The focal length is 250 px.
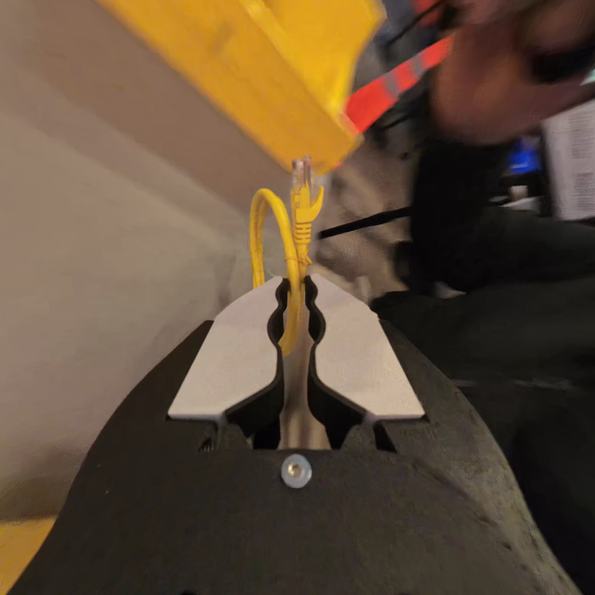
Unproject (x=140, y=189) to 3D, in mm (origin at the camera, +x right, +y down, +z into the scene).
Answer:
(-131, -90, 208)

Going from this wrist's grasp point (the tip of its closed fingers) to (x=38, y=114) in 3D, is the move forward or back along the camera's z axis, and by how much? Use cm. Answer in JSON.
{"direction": "forward", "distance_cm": 2.7}

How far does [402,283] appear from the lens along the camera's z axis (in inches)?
15.45

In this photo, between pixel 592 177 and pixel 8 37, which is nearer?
pixel 8 37

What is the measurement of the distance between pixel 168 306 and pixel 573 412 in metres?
0.40

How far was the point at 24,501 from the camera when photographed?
15.2 centimetres

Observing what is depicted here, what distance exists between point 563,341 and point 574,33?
0.945ft

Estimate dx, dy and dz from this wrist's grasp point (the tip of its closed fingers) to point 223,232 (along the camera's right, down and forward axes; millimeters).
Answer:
(-76, -56, 112)

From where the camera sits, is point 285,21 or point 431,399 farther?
point 285,21

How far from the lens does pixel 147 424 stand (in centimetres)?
6.1

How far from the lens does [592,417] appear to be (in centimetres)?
23.7

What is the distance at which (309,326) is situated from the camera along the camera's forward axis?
0.351 ft

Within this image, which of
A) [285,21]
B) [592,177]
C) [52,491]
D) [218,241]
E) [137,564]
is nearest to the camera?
[137,564]

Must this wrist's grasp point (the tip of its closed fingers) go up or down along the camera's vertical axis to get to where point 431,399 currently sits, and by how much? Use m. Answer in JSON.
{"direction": "down", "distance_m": 0.037}

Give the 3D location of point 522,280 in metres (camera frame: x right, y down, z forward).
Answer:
(0.317, -0.023, 0.352)

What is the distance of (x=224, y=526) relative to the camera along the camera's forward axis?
1.65 inches

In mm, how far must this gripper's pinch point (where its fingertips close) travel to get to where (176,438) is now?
99

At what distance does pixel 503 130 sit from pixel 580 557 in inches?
13.82

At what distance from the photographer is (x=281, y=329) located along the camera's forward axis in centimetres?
10.4

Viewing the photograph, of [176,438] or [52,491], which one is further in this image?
[52,491]

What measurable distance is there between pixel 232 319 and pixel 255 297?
0.02 metres

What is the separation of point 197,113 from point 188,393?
284mm

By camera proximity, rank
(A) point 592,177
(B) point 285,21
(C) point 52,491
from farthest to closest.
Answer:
(A) point 592,177
(B) point 285,21
(C) point 52,491

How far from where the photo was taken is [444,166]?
0.26 m

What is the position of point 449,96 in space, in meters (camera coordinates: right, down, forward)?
(0.115, -0.153, 0.190)

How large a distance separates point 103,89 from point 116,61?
31 mm

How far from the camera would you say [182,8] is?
7.43 inches
